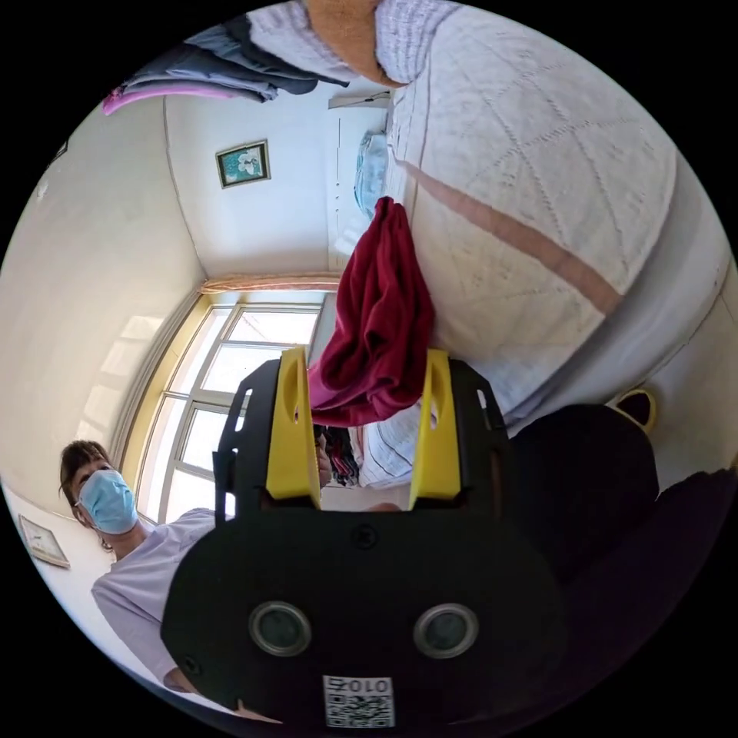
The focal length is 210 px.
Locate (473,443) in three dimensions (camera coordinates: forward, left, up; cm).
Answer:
(7.1, -3.8, -2.5)

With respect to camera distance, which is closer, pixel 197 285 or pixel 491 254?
pixel 491 254

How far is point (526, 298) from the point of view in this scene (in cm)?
8.3

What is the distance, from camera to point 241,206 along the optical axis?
1619 mm

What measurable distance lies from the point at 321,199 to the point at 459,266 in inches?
92.06

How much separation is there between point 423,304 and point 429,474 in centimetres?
12.1

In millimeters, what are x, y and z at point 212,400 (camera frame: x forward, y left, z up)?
(1763, 1527, -231)

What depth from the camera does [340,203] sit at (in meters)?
1.690

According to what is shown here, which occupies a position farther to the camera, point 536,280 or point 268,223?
point 268,223

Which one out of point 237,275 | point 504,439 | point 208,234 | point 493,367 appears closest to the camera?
point 504,439

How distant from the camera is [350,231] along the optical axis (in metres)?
1.952

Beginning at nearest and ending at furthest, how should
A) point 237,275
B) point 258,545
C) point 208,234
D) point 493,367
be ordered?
point 258,545 → point 493,367 → point 208,234 → point 237,275

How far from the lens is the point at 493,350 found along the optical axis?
0.117 m

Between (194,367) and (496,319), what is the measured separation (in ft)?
9.195

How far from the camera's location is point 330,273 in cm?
229.0

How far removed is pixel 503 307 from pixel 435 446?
0.081 m

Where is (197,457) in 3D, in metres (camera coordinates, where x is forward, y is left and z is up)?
(1.499, 1.564, -0.738)

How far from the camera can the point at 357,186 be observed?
140.8 centimetres

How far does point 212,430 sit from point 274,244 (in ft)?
6.874

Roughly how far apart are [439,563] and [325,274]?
8.560 feet

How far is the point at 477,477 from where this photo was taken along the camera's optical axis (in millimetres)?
62

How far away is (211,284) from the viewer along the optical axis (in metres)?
2.222

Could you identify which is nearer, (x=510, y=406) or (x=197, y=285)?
(x=510, y=406)
